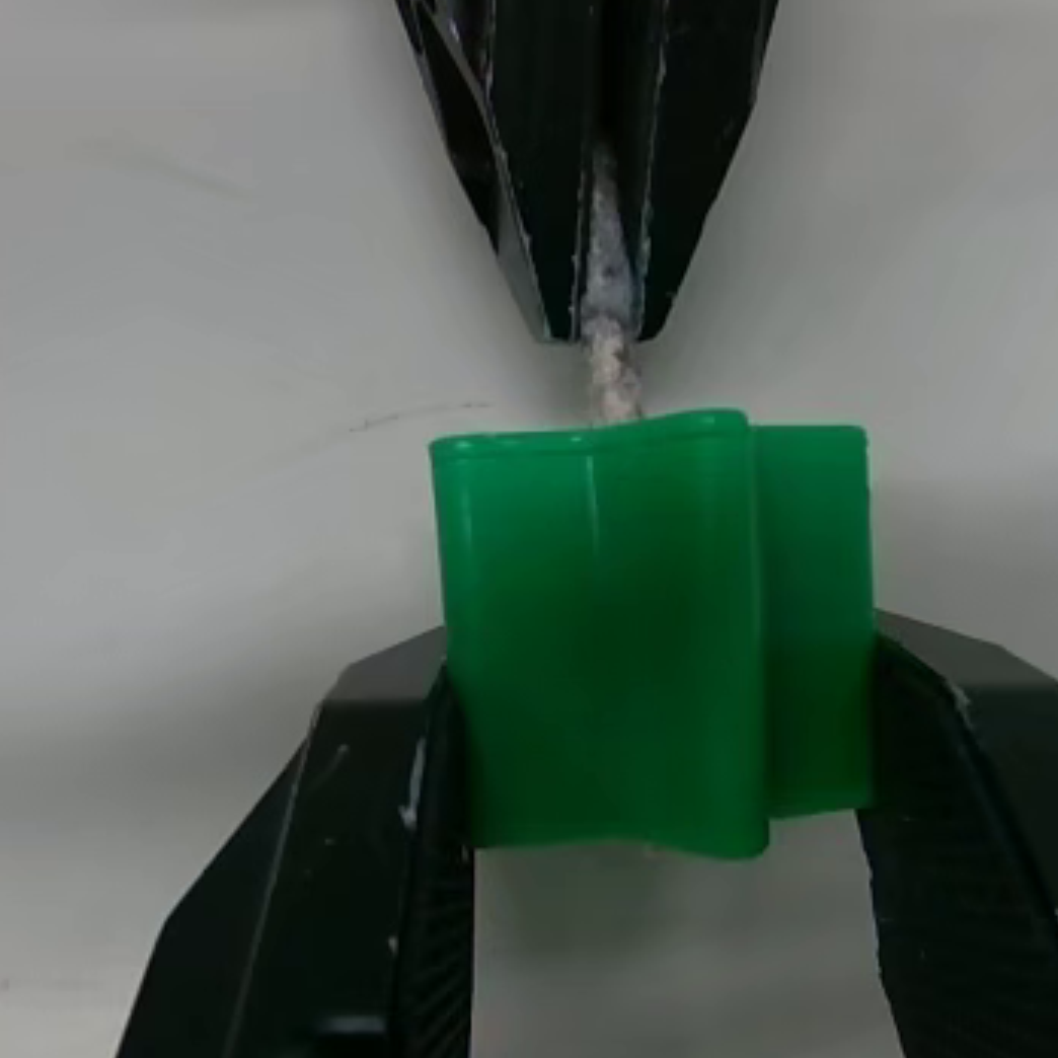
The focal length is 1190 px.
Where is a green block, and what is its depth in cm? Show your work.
Location: (655, 579)
Edges: (647, 420), (664, 842)
Apparent size = √((664 − 647)² + (842 − 420)²) = 422 px
True size ≈ 2.9 cm
Distance from the camera = focal length × true size ÷ apparent size = 1190 × 2.9 ÷ 422 = 8.2 cm
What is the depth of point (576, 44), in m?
0.085
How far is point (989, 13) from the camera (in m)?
0.122
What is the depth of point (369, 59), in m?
0.114
